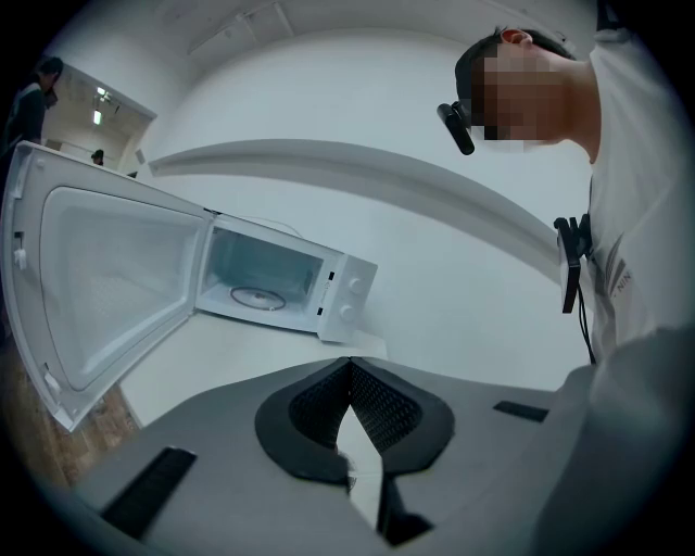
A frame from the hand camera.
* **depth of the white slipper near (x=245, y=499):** not in the image
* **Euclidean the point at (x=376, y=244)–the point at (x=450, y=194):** 17.2 inches
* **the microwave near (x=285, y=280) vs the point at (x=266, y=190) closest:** the microwave near (x=285, y=280)
